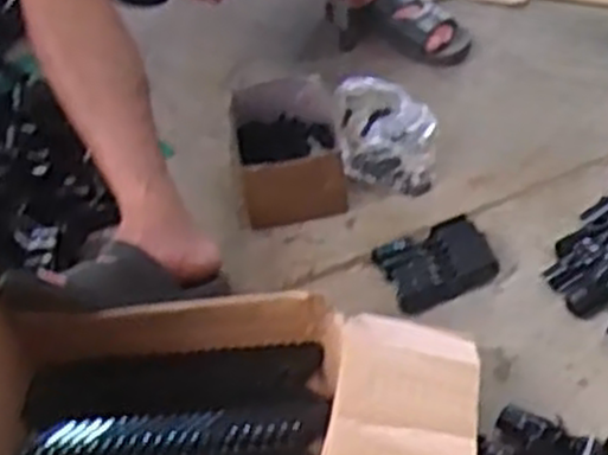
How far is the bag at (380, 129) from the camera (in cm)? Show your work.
Edges: (385, 79), (385, 190)
True span ≈ 15.6 cm
Span in the image = 190 − 79 = 111 px
Focal length ≈ 950 px
Depth = focal length × true span / span in the image = 950 × 15.6 / 111 = 133.5 cm
